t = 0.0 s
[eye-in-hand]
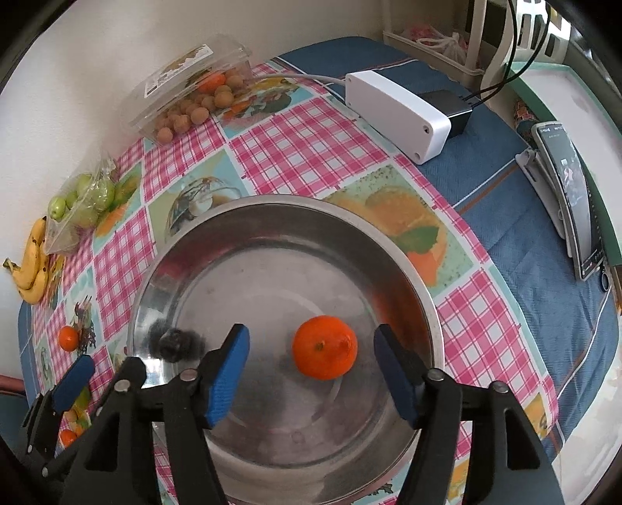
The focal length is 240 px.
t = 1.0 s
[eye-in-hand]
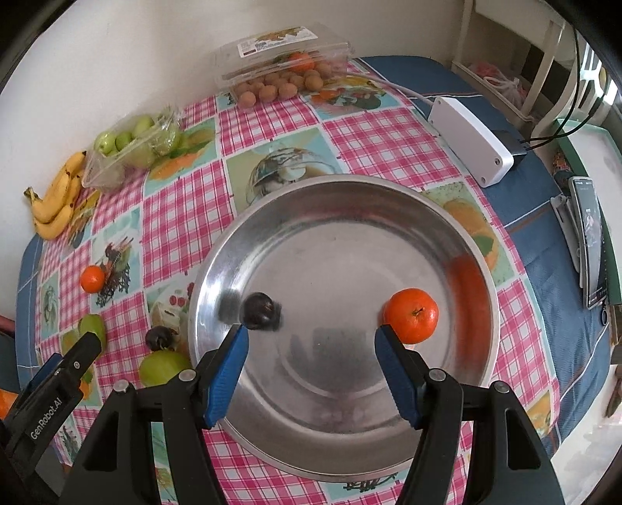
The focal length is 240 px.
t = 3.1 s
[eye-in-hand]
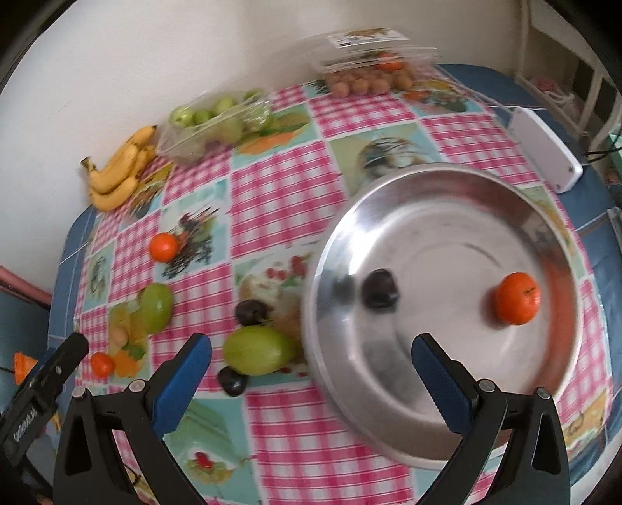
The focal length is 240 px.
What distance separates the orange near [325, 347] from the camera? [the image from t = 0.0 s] 127 mm.
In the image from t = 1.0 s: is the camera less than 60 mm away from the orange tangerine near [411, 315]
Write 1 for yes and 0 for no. 0
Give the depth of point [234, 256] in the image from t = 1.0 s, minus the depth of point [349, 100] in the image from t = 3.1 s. -95 mm.
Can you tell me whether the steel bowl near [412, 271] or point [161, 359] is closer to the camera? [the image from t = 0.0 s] The steel bowl near [412, 271].
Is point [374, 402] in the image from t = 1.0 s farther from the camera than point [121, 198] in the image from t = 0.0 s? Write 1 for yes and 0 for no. 0
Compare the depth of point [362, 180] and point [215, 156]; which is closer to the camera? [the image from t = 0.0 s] Point [362, 180].
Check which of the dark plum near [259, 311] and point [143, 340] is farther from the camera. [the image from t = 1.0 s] Point [143, 340].
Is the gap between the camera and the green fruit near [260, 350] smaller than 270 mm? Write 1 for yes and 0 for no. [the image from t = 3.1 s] 1
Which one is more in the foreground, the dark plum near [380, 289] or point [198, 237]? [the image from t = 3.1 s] The dark plum near [380, 289].
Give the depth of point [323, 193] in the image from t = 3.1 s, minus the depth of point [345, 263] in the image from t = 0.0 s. 62 mm.
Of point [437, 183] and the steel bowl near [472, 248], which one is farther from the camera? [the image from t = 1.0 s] Point [437, 183].
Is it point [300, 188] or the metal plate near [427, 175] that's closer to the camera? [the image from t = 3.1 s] The metal plate near [427, 175].
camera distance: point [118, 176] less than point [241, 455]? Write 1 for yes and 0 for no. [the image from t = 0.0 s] 0
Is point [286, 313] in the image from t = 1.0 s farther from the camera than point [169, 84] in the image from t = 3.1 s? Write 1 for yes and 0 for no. 0
